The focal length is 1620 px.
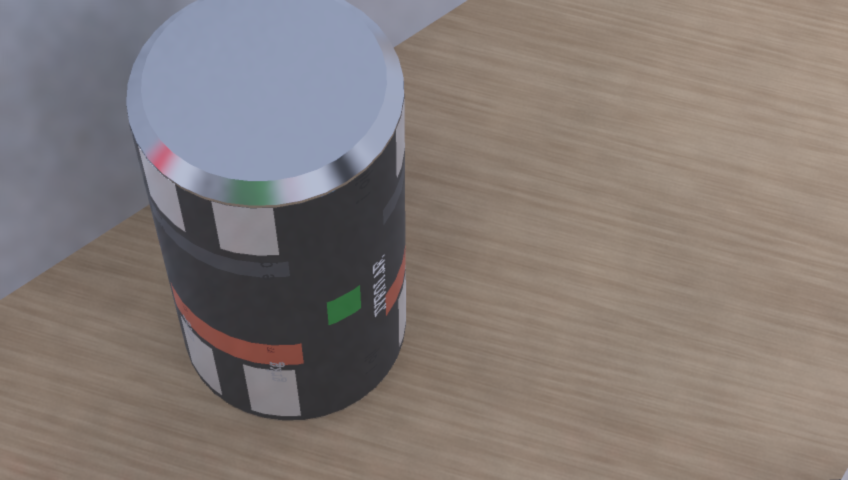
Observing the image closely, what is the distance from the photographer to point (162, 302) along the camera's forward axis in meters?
0.49

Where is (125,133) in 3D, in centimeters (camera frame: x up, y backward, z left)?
(3.1, -47.5, 8.7)

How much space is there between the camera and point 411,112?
0.53 m

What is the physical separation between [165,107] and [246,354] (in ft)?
0.27

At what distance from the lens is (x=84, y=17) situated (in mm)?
427

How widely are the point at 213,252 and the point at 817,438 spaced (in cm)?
19.0

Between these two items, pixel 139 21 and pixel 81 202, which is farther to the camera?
pixel 81 202

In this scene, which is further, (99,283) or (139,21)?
(99,283)

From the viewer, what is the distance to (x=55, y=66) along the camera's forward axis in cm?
43.3

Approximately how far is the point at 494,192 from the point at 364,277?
10.8 cm

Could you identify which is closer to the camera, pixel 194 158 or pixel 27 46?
pixel 194 158

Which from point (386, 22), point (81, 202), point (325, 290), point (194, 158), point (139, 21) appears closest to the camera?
point (194, 158)

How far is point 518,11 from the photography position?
55.1cm

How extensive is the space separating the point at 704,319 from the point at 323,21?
16.5cm

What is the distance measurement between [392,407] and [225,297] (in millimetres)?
83

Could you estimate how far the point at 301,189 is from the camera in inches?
14.52

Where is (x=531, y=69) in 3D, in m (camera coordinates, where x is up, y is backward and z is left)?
(0.057, -0.538, -0.036)

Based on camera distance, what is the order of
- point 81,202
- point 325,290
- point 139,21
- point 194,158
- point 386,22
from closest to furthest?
1. point 194,158
2. point 325,290
3. point 139,21
4. point 81,202
5. point 386,22

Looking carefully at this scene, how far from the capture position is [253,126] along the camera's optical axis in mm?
375

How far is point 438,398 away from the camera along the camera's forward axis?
474 millimetres

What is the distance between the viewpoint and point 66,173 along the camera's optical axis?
469 millimetres

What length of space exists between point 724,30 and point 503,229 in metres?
0.11

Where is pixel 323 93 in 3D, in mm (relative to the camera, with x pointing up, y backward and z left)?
(34, -380, 24)
